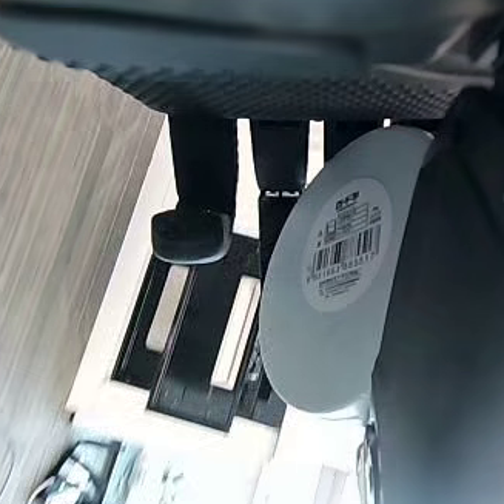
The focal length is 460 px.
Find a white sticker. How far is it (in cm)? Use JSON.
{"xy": [350, 230], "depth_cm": 9.4}
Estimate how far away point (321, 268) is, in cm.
9.9
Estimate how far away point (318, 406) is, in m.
0.091
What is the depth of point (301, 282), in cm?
10.5
